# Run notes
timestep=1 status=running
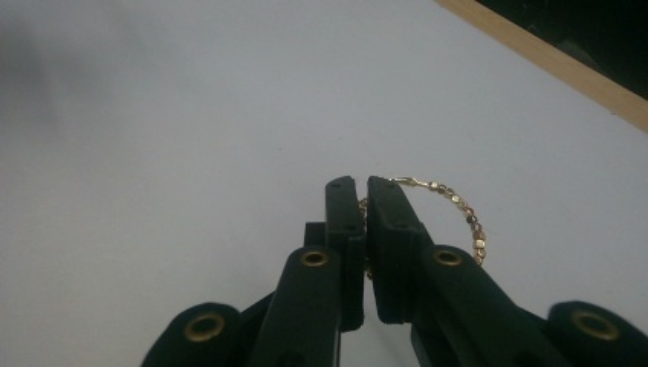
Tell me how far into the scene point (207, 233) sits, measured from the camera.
17.2 cm
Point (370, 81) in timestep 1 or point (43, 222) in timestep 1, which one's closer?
point (43, 222) in timestep 1
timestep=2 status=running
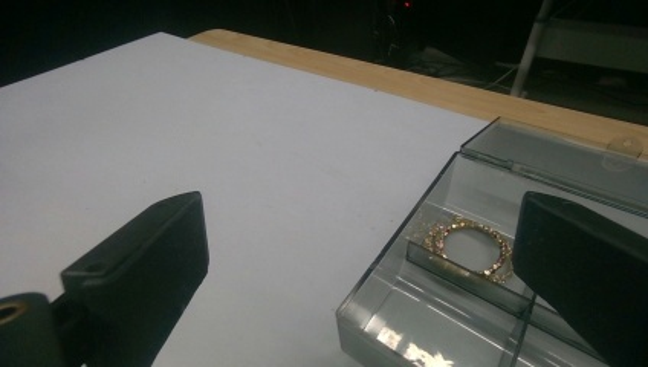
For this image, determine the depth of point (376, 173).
25.4 cm
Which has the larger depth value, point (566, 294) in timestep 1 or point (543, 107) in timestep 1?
point (543, 107) in timestep 1
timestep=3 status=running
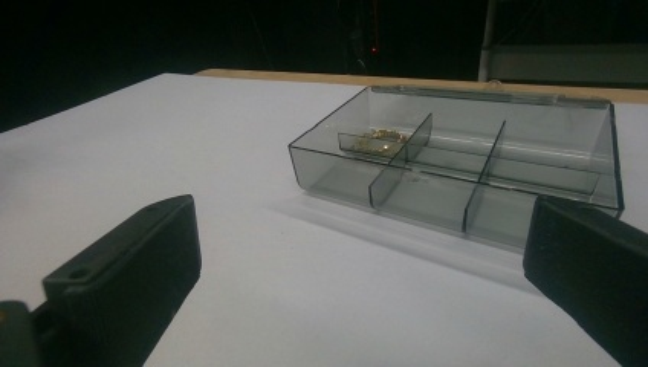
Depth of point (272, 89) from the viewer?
49.6 cm
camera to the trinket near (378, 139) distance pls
30.1 cm
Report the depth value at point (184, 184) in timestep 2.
25.8 cm
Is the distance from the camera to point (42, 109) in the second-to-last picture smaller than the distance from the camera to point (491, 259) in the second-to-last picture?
no
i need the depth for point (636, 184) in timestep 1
22.9 cm
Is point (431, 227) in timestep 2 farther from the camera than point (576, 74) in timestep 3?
no
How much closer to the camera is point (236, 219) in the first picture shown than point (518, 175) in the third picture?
4.0 cm
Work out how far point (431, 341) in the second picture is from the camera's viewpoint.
15.6 cm
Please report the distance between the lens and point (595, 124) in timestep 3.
23.3 cm
